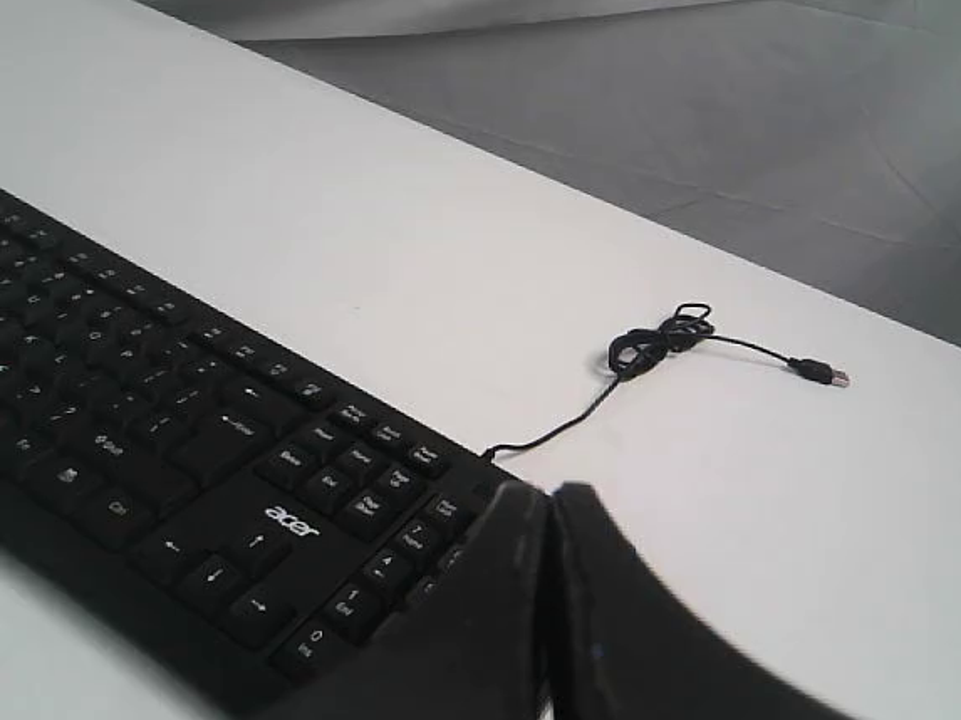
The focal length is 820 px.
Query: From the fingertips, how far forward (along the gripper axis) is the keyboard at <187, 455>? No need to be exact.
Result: approx. 7 inches
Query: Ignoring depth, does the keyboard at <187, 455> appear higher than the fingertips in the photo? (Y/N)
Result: Y
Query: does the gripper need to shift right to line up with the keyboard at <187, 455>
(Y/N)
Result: N
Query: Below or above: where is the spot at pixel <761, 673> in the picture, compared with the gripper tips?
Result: below
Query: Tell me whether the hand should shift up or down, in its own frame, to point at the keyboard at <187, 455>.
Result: down
